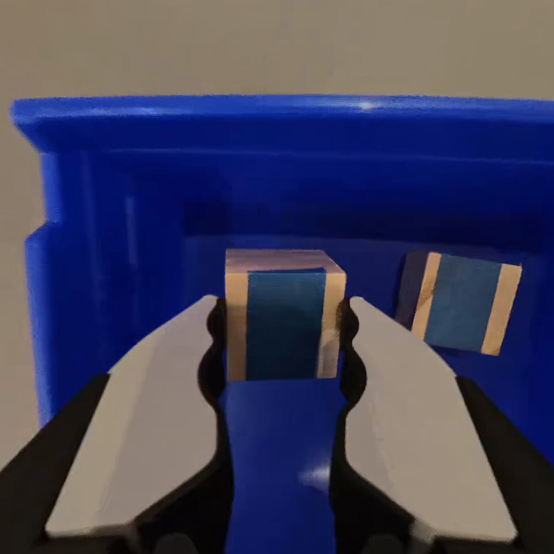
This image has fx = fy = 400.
Q1. What is the depth value of the spot at <288, 251>? Use centimetres. Number only.
A1. 15.7

Q2. Verify: the spot at <67, 41> has smaller depth from the camera than the spot at <467, 379>. (yes/no)
A2. no

Q3. whats closer to the camera the spot at <449, 50> or the spot at <377, 482>
A3. spot at <377, 482>

Q4. For this image, determine the depth of the spot at <2, 300>. Use centimetres. Number only.
A4. 22.6

Q5. Report the point-to-point distance between the spot at <67, 41> and the spot at <467, 379>. Use centimetres. Number only.
A5. 23.6

